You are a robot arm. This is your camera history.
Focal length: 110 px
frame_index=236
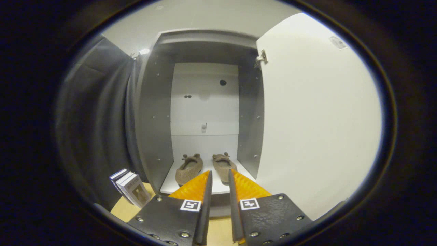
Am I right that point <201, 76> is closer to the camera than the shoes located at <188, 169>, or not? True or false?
False
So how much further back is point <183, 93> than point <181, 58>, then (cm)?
11.6 cm
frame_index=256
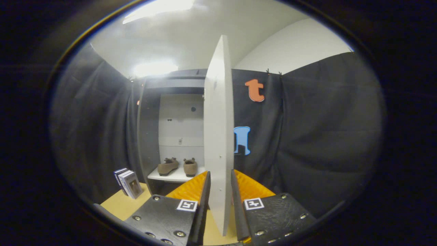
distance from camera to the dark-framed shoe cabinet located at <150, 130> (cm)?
58.6 cm
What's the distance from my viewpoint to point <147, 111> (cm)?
53.6 cm
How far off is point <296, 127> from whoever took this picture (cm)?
81.8 cm
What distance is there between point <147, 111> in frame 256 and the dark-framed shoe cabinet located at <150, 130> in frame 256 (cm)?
13.5 cm
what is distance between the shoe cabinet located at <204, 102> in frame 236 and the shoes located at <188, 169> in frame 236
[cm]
37.2 cm
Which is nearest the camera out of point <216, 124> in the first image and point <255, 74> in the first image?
Point <255, 74> in the first image
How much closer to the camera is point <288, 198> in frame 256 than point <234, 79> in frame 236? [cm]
50.8 cm
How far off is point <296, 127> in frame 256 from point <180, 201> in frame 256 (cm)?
102.1 cm
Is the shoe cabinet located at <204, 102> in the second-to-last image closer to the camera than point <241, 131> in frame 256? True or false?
True
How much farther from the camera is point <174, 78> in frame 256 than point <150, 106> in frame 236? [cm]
25.3 cm
